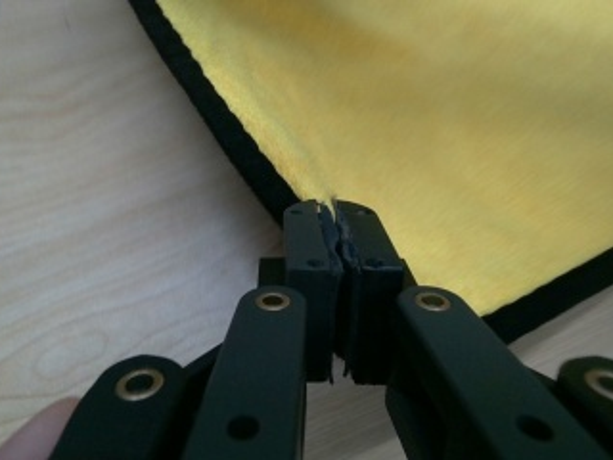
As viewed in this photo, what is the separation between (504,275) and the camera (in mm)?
144

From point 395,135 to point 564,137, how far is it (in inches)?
2.85

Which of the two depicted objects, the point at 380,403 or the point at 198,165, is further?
the point at 198,165

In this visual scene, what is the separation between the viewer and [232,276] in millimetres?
152

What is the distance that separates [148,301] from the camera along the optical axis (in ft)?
0.482

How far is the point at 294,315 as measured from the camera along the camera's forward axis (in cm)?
7.0

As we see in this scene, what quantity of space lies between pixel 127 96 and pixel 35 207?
65mm

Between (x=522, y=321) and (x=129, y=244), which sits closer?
(x=522, y=321)

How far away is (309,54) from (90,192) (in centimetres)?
11.2

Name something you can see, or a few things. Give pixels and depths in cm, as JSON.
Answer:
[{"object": "cloth", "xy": [472, 115], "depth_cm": 18.5}]

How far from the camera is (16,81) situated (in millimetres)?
189

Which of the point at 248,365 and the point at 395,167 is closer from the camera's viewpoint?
the point at 248,365

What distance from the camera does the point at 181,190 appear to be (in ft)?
0.548

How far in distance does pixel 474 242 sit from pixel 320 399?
7.9 cm

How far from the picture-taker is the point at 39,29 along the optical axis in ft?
0.674

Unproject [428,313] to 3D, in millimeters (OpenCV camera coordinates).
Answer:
(21, 14, 72)

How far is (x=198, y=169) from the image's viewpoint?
0.172 meters

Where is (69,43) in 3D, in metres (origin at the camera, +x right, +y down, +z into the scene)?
(-0.120, -0.095, 0.202)
